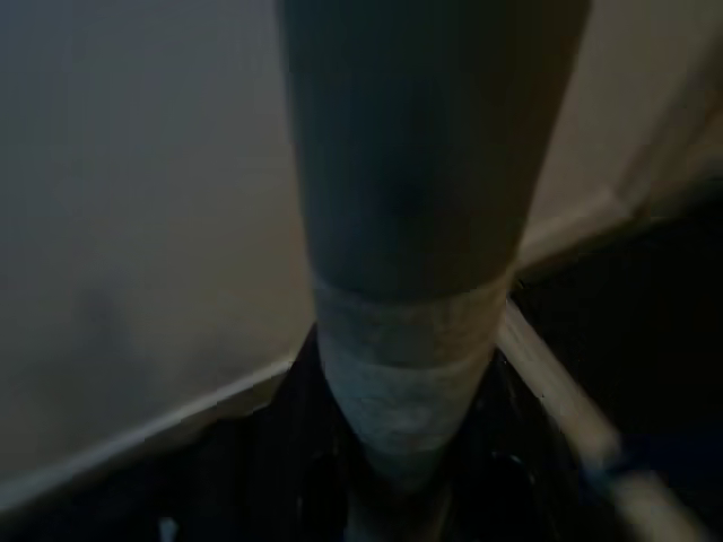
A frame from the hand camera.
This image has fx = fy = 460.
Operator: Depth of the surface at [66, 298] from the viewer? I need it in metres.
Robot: 0.379 metres
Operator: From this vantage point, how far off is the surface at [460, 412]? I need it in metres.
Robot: 0.064 metres
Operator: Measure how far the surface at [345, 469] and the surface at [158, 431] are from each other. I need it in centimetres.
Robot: 62.2 centimetres
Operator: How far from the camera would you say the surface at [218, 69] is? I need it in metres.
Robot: 0.308 metres
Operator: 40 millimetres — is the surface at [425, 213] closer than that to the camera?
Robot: no
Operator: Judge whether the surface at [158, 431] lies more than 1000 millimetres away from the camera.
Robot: no
